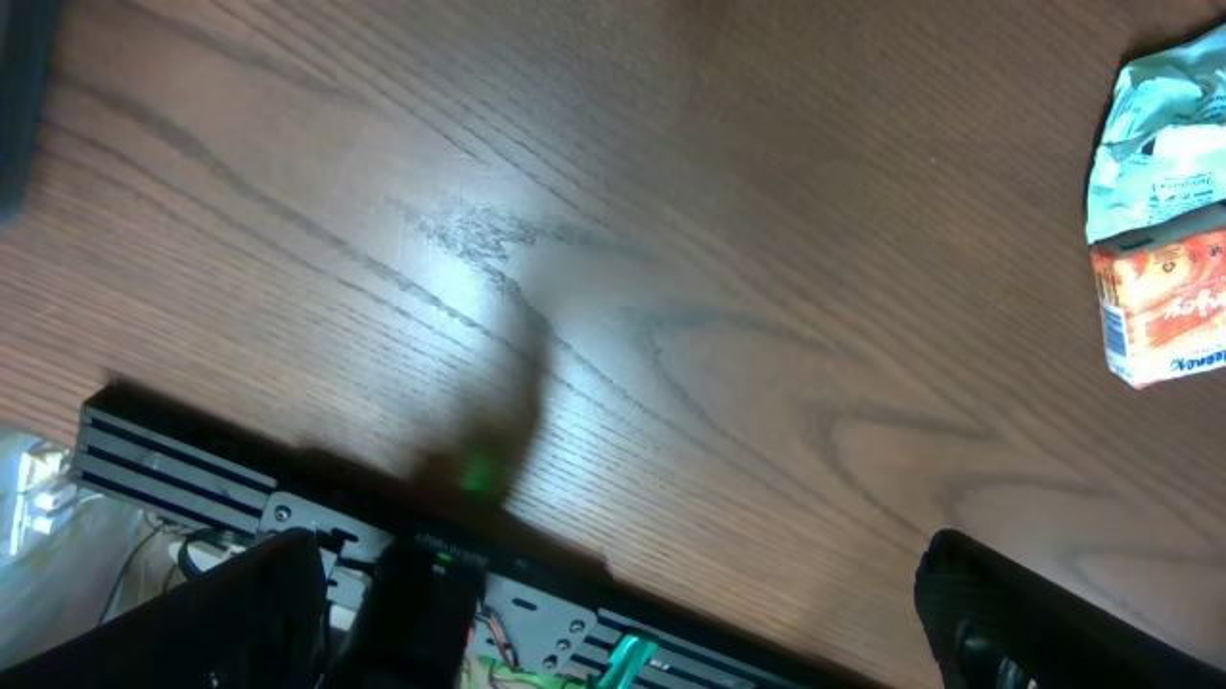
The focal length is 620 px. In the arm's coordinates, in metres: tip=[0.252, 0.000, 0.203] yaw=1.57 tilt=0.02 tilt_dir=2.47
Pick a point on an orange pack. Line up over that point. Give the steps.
Orange pack: pixel (1159, 265)
Where the gripper would land: (611, 218)
Error right in the image ~ 0.243 m
Error up in the image ~ -0.011 m
Image right, in the arm's axes = (cos(yaw), sin(yaw)) = (cos(1.57), sin(1.57)) = (0.001, 1.000)
Image up, in the arm's axes = (-sin(yaw), cos(yaw)) = (-1.000, 0.001)
Move = error right * image right + error up * image up = 0.243 * (0.001, 1.000) + (-0.011) * (-1.000, 0.001) = (0.011, 0.243) m
New position = tip + move = (0.252, 0.000) + (0.011, 0.243) = (0.263, 0.243) m
Distance to move = sqrt(0.011**2 + 0.243**2) = 0.243 m
Lined up already (within 0.02 m)? 0.243 >= 0.02, so no
